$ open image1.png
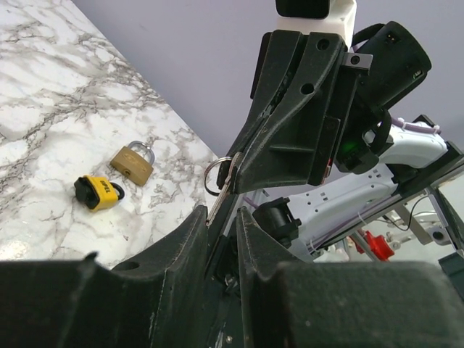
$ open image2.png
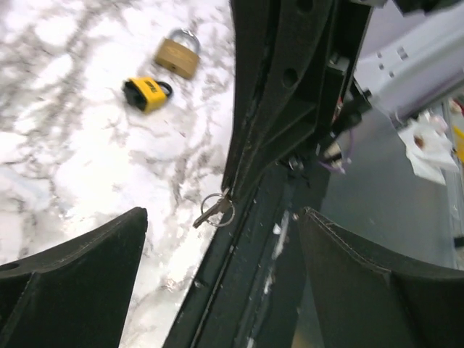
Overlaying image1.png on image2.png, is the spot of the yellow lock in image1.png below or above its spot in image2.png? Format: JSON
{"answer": "below"}

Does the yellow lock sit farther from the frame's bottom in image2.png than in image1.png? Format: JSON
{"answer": "yes"}

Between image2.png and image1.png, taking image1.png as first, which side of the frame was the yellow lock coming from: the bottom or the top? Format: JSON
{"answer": "the bottom"}

